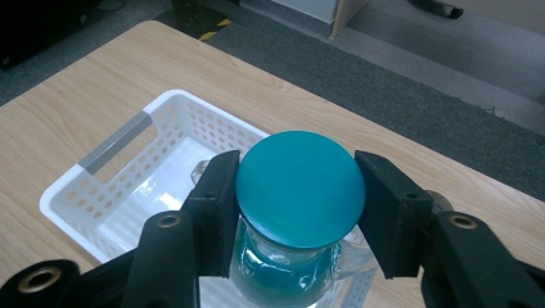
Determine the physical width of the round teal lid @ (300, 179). Approx. 3.8 centimetres
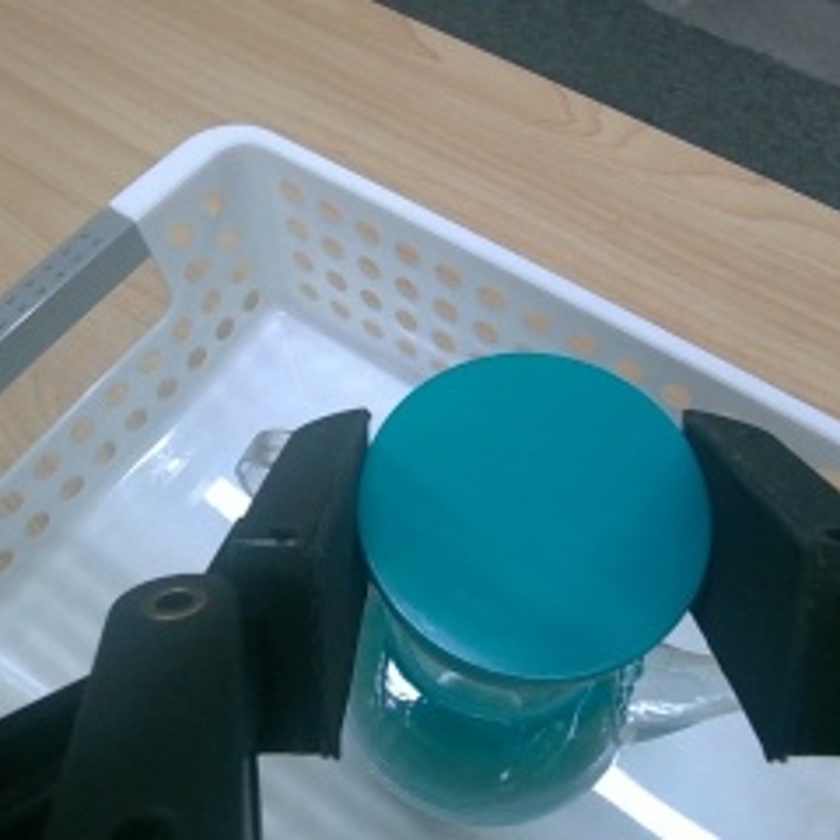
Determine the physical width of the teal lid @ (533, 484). Approx. 3.8 centimetres
